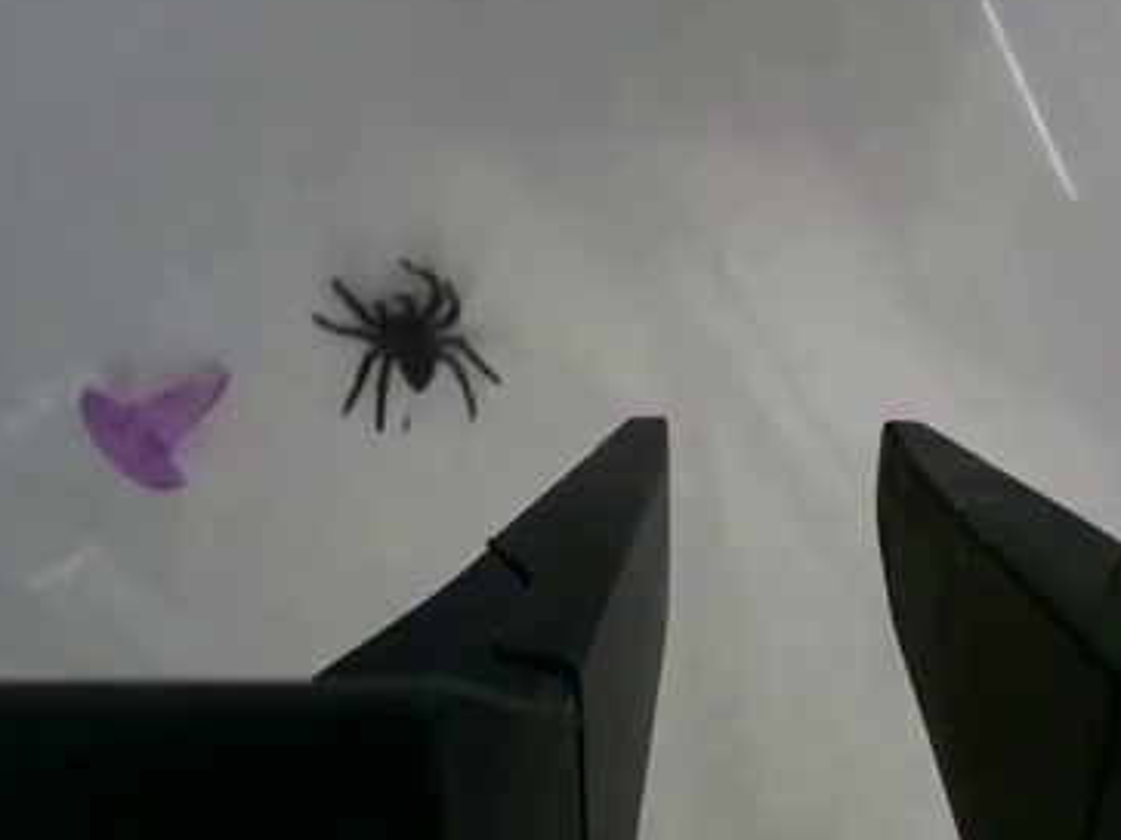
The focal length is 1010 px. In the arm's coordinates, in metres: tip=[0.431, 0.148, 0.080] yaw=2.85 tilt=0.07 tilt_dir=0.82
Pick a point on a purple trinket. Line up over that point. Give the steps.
Purple trinket: pixel (146, 427)
Going straight down, the gripper lands at: (778, 238)
Gap right in the image ~ -0.116 m
Gap up in the image ~ -0.035 m
Image right, in the arm's axes = (cos(yaw), sin(yaw)) = (cos(2.85), sin(2.85)) = (-0.958, 0.287)
Image up, in the arm's axes = (-sin(yaw), cos(yaw)) = (-0.287, -0.958)
Move = gap right * image right + gap up * image up = -0.116 * (-0.958, 0.287) + (-0.035) * (-0.287, -0.958) = (0.121, 0.000) m
New position = tip + move = (0.431, 0.148) + (0.121, 0.000) = (0.552, 0.148) m
Length of the move = sqrt(0.121**2 + 0.000**2) = 0.121 m
Lined up before the move (within 0.02 m)? 0.121 >= 0.02, so no
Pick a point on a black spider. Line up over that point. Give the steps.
Black spider: pixel (406, 338)
Going straight down, the gripper lands at: (778, 238)
Gap right in the image ~ -0.067 m
Gap up in the image ~ -0.018 m
Image right, in the arm's axes = (cos(yaw), sin(yaw)) = (cos(2.85), sin(2.85)) = (-0.958, 0.287)
Image up, in the arm's axes = (-sin(yaw), cos(yaw)) = (-0.287, -0.958)
Move = gap right * image right + gap up * image up = -0.067 * (-0.958, 0.287) + (-0.018) * (-0.287, -0.958) = (0.069, -0.002) m
New position = tip + move = (0.431, 0.148) + (0.069, -0.002) = (0.500, 0.146) m
Length of the move = sqrt(0.069**2 + (-0.002)**2) = 0.069 m
Lined up before the move (within 0.02 m)? 0.069 >= 0.02, so no
